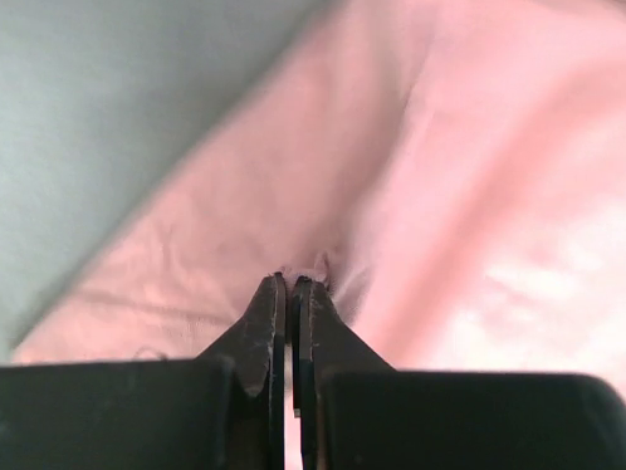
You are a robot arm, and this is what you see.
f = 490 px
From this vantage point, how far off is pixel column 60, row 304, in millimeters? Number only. 199
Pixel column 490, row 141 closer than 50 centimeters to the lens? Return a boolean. True
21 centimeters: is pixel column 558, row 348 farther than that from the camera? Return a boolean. True
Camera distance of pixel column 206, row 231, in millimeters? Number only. 204
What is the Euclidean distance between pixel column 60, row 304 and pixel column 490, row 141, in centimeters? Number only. 20.4
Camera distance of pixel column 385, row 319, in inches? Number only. 9.8
